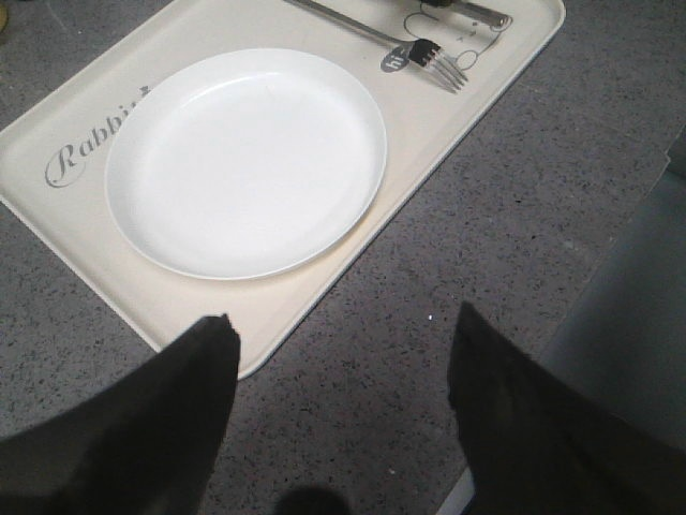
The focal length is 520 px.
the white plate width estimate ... 7.2in
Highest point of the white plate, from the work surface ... 0.8in
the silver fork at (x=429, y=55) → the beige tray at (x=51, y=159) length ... 11.0in
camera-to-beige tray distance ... 14.9in
